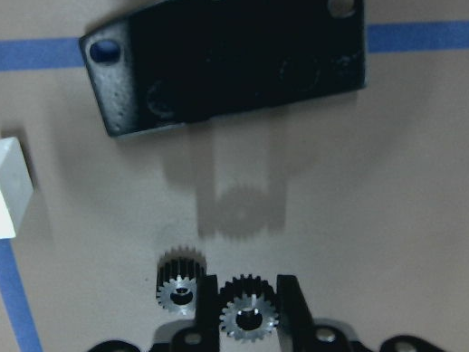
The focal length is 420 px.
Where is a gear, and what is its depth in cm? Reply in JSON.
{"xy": [249, 318], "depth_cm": 15.1}
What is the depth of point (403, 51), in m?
0.148
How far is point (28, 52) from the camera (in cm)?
13.7
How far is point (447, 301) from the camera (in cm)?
20.4
